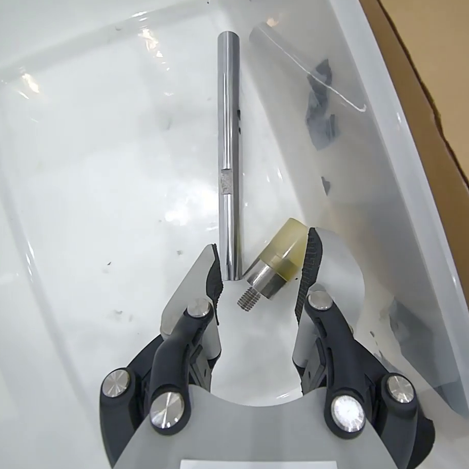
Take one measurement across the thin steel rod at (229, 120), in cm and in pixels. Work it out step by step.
Physical size ≈ 15.5 cm
Opposite edges: (228, 31), (231, 280)
Size in pixels = √((231 - 228)² + (280 - 31)²) = 249 px
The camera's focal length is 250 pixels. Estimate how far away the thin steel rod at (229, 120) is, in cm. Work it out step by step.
Distance from the camera = focal length · physical size / size in pixels = 250 · 15.5 / 249 = 15.6 cm
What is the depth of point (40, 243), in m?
0.155
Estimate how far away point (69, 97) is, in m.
0.153
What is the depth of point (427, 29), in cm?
11.9
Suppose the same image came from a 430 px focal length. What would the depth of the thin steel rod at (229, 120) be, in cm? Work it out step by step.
Distance from the camera = focal length · physical size / size in pixels = 430 · 15.5 / 249 = 26.8 cm
